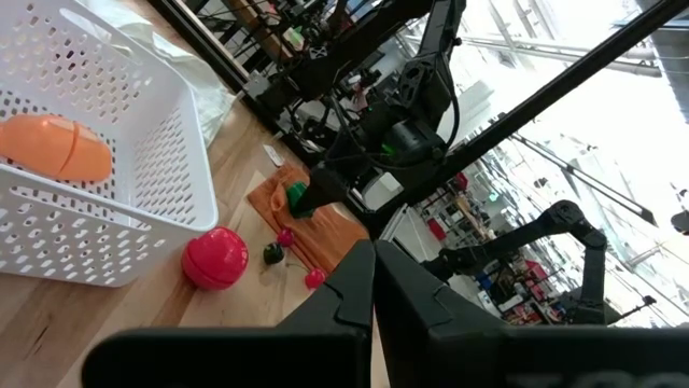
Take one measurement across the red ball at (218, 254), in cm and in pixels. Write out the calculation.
Real size: about 5.2 cm
Endpoints: (192, 281), (237, 236)
Size in the image = sqrt((237 - 192)^2 + (281 - 236)^2) = 64 px
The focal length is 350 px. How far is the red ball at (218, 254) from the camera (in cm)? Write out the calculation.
Distance = focal length * real size / size in the image = 350 * 5.2 / 64 = 28.4 cm
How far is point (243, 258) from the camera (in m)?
0.309
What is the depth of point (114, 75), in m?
0.303
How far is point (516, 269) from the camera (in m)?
4.168
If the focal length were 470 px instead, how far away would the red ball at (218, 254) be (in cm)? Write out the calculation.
Distance = focal length * real size / size in the image = 470 * 5.2 / 64 = 38.2 cm
